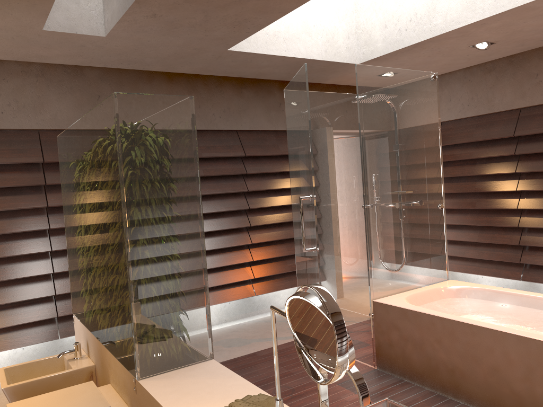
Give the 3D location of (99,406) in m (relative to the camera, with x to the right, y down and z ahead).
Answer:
(-0.75, 0.89, 2.05)

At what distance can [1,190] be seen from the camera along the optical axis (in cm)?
387

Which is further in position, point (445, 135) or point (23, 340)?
point (445, 135)

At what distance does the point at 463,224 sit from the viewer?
215 inches

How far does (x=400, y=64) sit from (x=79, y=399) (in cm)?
408

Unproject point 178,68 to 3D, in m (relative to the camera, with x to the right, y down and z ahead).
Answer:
(-0.84, -1.23, 4.29)

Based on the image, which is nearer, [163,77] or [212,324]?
[163,77]

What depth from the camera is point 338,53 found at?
445 cm

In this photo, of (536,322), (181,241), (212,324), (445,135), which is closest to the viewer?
(181,241)

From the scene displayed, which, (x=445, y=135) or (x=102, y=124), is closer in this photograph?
(x=102, y=124)

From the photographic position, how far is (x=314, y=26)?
14.1 feet

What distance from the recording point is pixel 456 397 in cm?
286

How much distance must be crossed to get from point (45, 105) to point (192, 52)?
1.37 meters

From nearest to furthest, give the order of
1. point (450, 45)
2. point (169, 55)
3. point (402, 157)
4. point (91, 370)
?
point (91, 370), point (402, 157), point (169, 55), point (450, 45)

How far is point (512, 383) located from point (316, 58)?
3.04m

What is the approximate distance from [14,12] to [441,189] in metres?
3.25

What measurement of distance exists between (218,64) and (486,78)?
2979 mm

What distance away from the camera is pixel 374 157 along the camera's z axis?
3.43m

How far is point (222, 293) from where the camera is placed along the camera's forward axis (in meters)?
4.92

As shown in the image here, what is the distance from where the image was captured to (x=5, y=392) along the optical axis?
2.45m

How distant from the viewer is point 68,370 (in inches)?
103

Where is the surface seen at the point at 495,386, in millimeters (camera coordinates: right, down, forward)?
(1255, 1023, 2634)

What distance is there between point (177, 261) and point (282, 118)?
3581 mm
